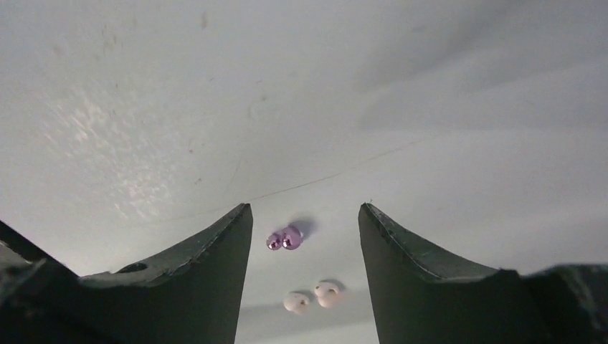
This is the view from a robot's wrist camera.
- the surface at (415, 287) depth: 7.4cm.
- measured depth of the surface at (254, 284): 30.6cm.
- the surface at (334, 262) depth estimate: 27.8cm.
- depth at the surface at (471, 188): 21.8cm.
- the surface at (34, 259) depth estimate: 28.9cm.
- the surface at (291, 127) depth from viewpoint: 19.0cm.
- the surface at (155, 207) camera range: 24.0cm.
